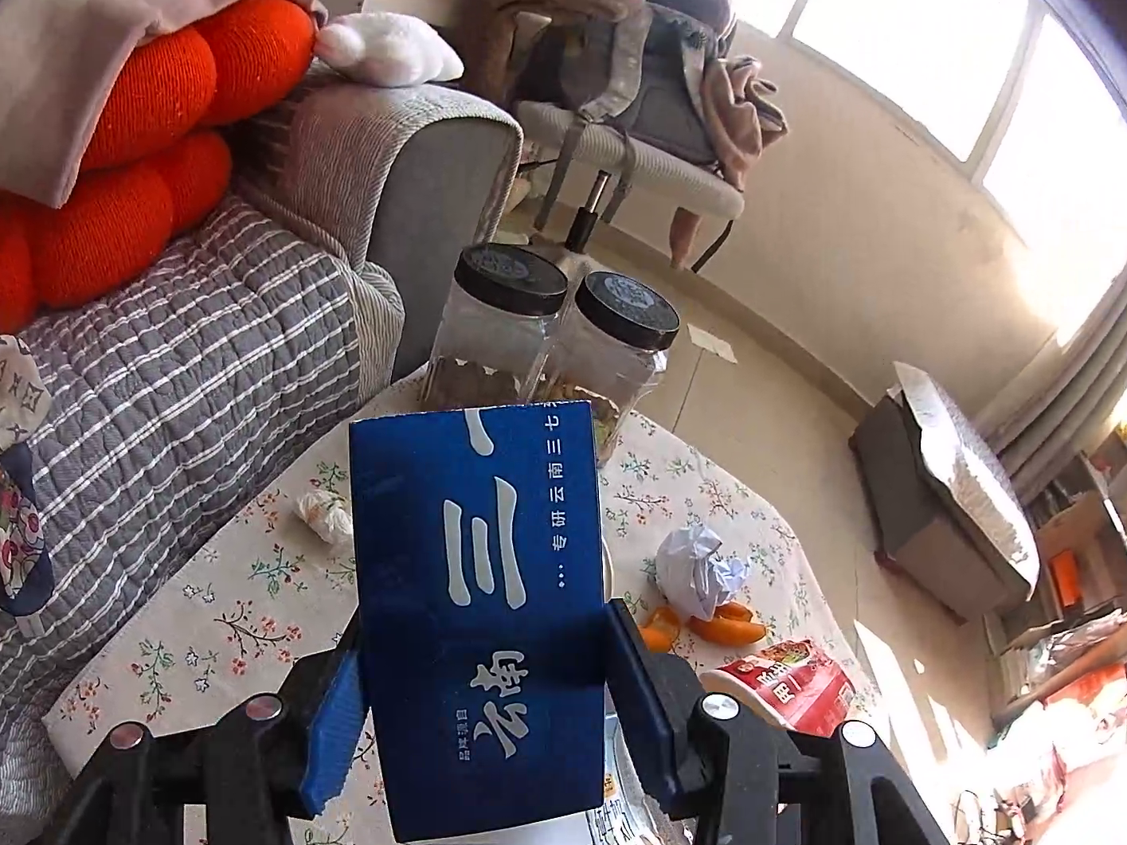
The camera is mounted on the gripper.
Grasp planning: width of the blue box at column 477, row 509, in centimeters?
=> 5.4 centimeters
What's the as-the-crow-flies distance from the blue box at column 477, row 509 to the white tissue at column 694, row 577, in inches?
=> 11.9 inches
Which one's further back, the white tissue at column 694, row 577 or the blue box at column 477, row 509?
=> The white tissue
